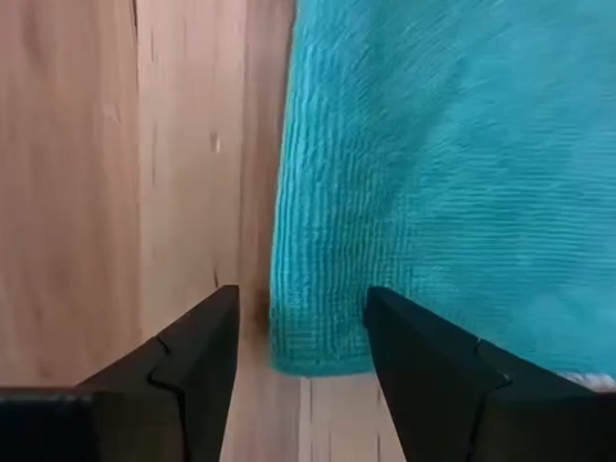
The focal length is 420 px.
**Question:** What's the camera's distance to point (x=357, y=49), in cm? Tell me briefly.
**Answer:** The estimated depth of point (x=357, y=49) from the camera is 11.0 cm.

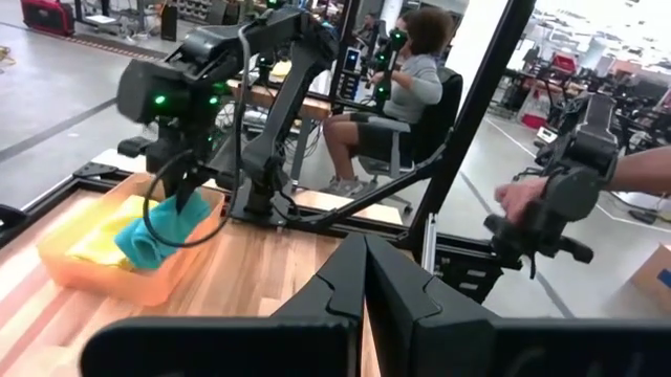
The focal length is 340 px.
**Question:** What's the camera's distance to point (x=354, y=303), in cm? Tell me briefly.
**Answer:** The estimated depth of point (x=354, y=303) from the camera is 6.3 cm.

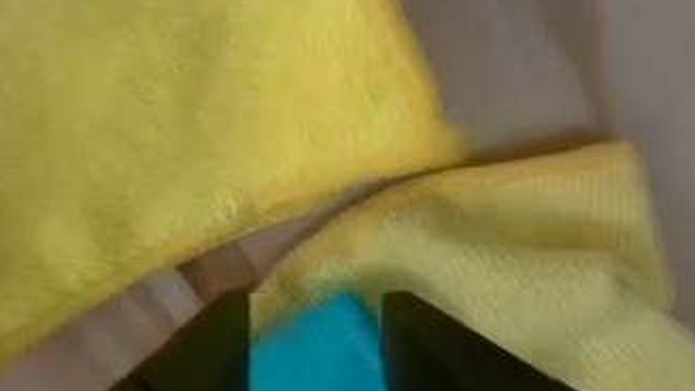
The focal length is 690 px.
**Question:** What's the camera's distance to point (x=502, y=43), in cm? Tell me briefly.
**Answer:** The estimated depth of point (x=502, y=43) from the camera is 16.1 cm.

